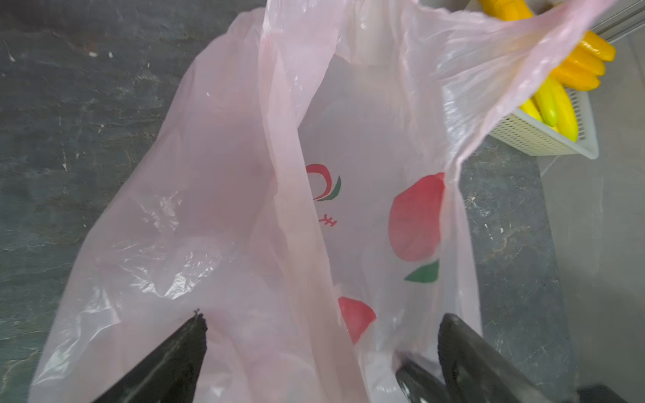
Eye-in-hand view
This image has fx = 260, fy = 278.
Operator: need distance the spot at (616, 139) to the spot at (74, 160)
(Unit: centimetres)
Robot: Roughly 92.2 centimetres in a straight line.
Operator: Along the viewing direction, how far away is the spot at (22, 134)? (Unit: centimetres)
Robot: That's 22.2 centimetres.
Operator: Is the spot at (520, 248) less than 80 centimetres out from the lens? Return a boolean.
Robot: true
